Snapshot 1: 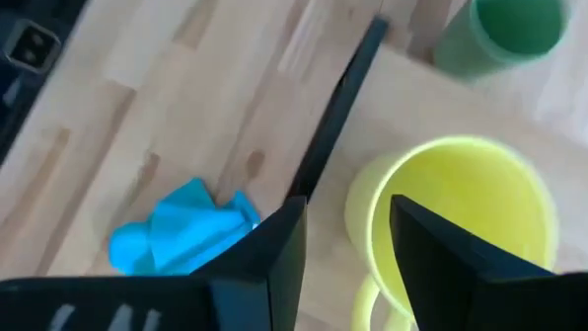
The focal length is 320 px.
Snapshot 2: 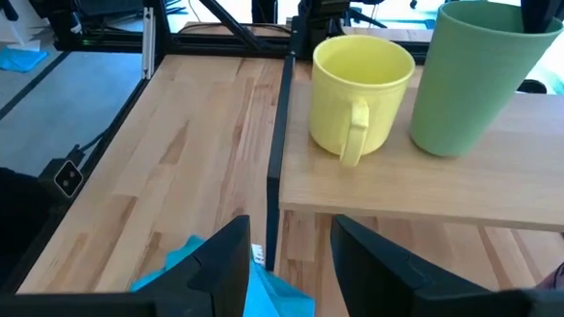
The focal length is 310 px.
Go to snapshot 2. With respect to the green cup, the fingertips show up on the left side of the frame.
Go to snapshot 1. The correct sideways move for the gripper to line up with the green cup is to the right.
